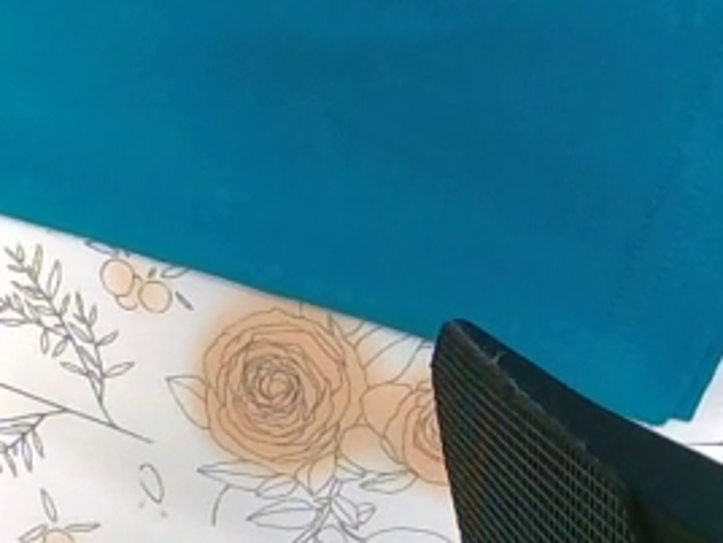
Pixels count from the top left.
Prompt: the depth at the spot at pixel [570, 538]? Reply in plain English.
Response: From where the picture was taken, the spot at pixel [570, 538] is about 4.0 inches away.

Prompt: How far is the spot at pixel [511, 63] from the spot at pixel [387, 474]? Reply in plain English.
Response: Going straight from the spot at pixel [511, 63] to the spot at pixel [387, 474] covers 4.0 inches.

Prompt: What's the camera's distance to the spot at pixel [387, 474]? Reply in plain English.
Response: The spot at pixel [387, 474] appears at a camera distance of 10.4 inches.

Prompt: Please report the distance between the lens and the spot at pixel [316, 401]. Reply in plain English.
Response: The distance between the lens and the spot at pixel [316, 401] is 10.3 inches.

Prompt: Which is farther away in this picture, the spot at pixel [632, 536] or the spot at pixel [495, 20]? Reply in plain English.
Response: Depth comparison of the spot at pixel [632, 536] and the spot at pixel [495, 20]: the farther is the spot at pixel [495, 20].

Prompt: Depth of the spot at pixel [584, 76] from the viewer? Reply in plain English.
Response: Relative to the camera, the spot at pixel [584, 76] sits at a depth of 9.2 inches.

Prompt: From the spot at pixel [495, 20], how far is the spot at pixel [632, 536]? Reply in plain English.
Response: distance from the spot at pixel [495, 20] to the spot at pixel [632, 536] is roughly 6.4 inches

Prompt: please estimate depth for the spot at pixel [511, 63]
Reply in plain English.
Response: The estimated depth of the spot at pixel [511, 63] from the camera is 9.2 inches.

